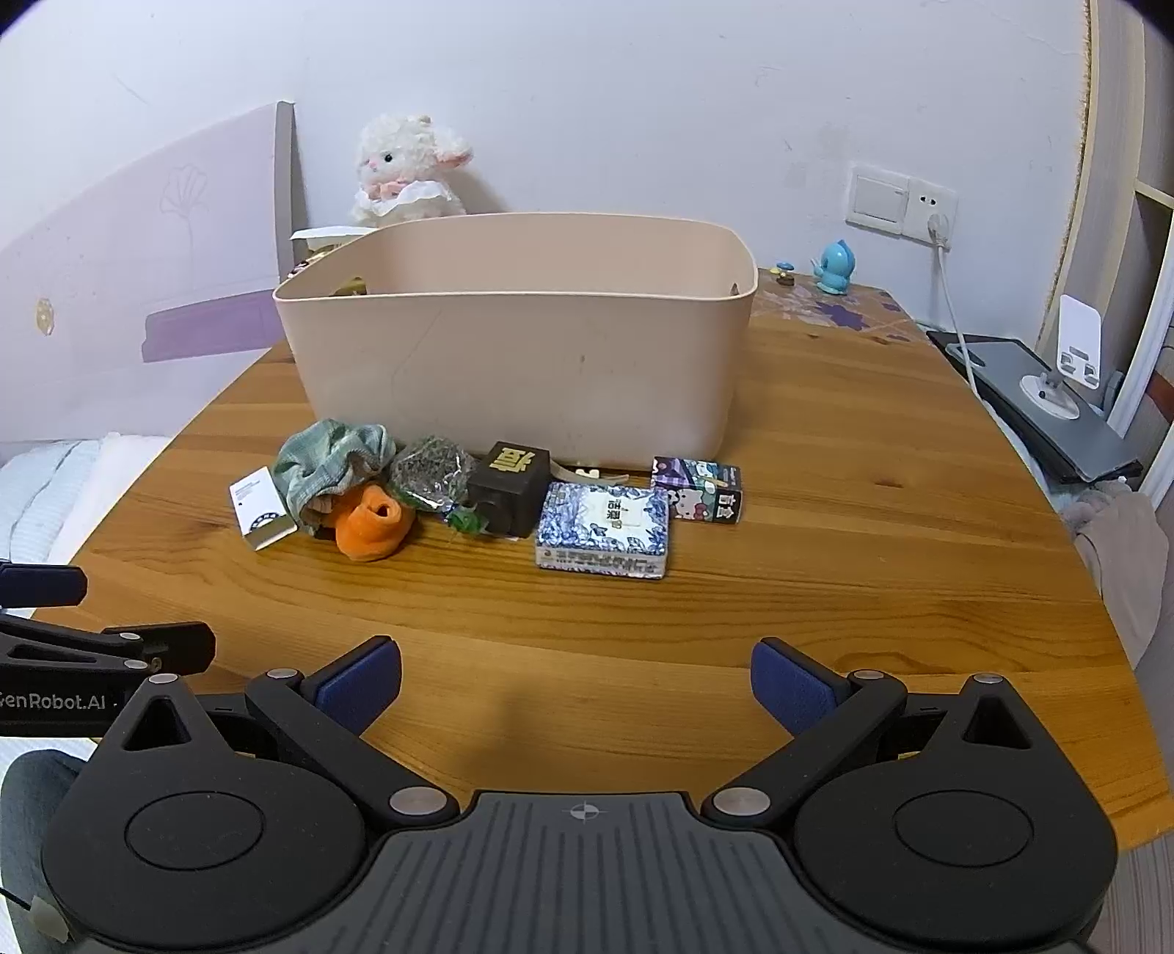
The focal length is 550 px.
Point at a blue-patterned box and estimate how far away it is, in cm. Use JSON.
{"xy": [613, 531], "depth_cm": 26.4}
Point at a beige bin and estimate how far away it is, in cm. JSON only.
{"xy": [580, 336], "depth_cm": 25.8}
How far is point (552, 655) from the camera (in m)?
0.238
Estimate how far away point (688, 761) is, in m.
0.199
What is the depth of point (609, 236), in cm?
40.2
